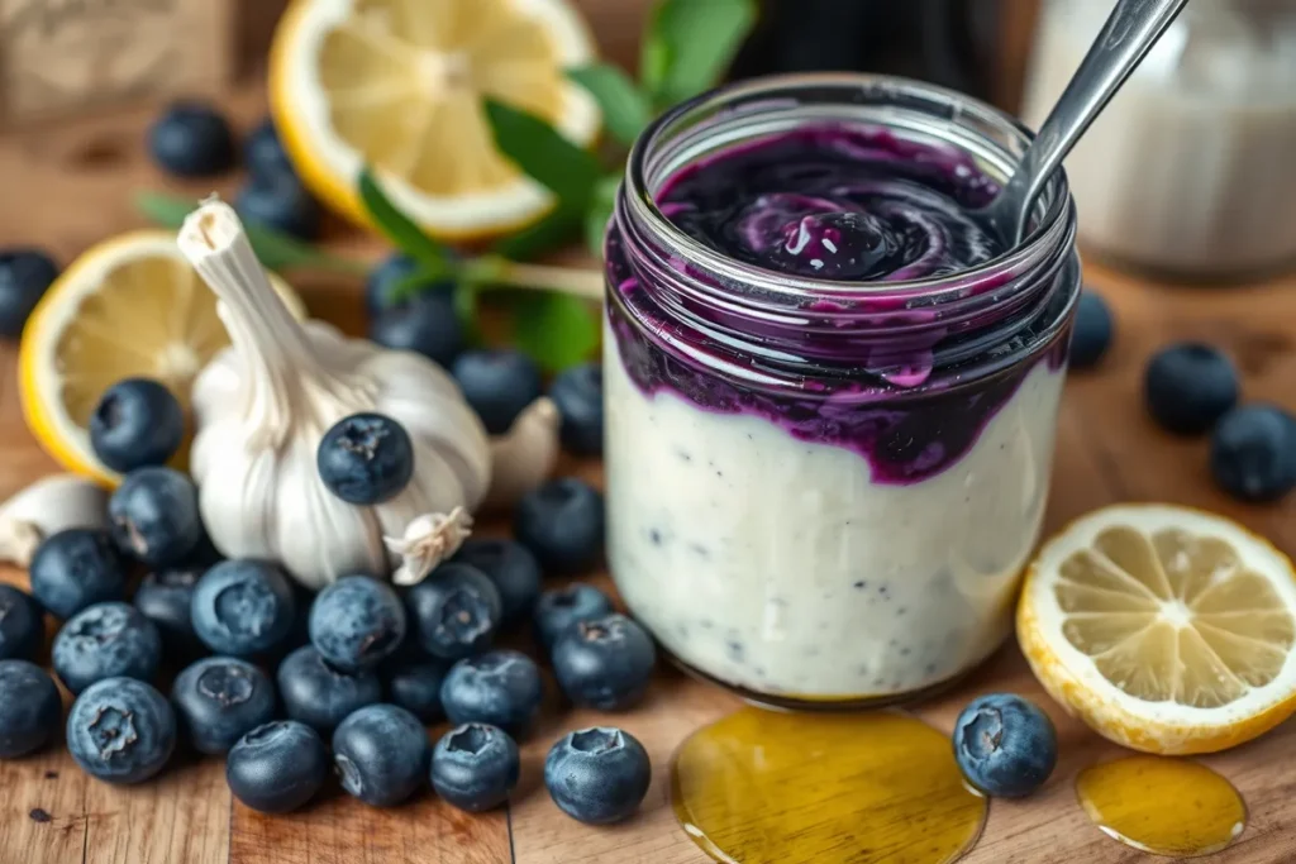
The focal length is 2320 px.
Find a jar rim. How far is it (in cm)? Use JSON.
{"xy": [859, 85], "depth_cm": 36.2}
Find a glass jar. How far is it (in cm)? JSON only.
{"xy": [827, 416], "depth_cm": 32.3}
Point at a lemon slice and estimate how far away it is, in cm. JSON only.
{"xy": [117, 337], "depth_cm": 39.9}
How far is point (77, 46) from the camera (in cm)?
48.0
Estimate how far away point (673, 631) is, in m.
0.361
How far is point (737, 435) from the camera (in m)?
0.330
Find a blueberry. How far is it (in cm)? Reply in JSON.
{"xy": [120, 731], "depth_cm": 34.0}
